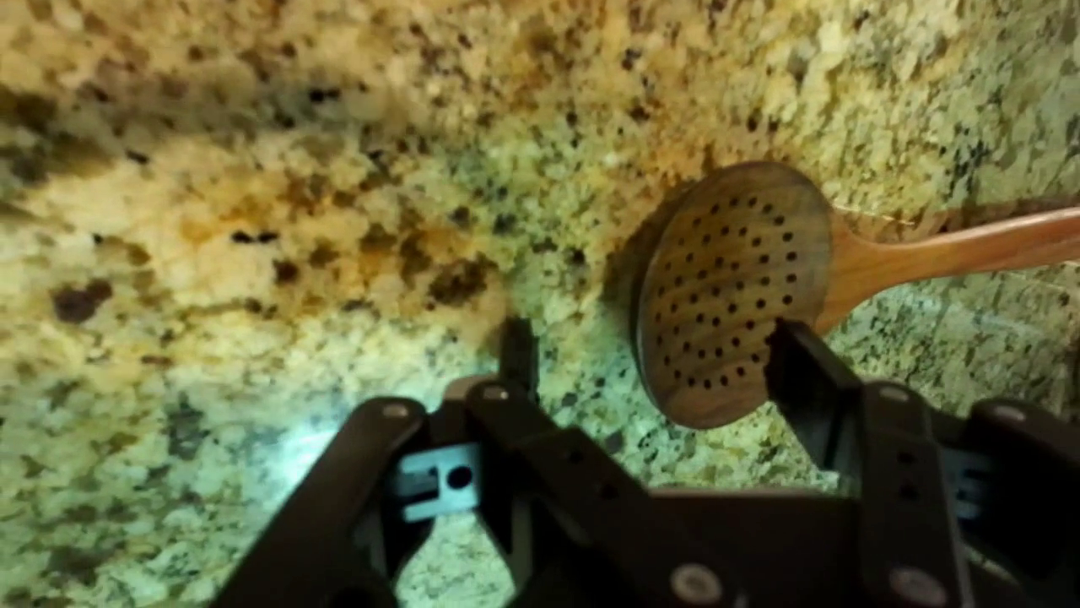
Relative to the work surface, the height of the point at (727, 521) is 92mm.
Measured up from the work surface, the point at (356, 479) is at 61mm.
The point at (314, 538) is 72mm above the work surface.
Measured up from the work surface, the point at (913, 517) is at 108mm.
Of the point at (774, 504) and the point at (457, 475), the point at (457, 475) is lower.
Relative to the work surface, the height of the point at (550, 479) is 80mm.
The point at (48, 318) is 0mm above the work surface.
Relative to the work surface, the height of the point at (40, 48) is 0mm.
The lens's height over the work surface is 144mm.
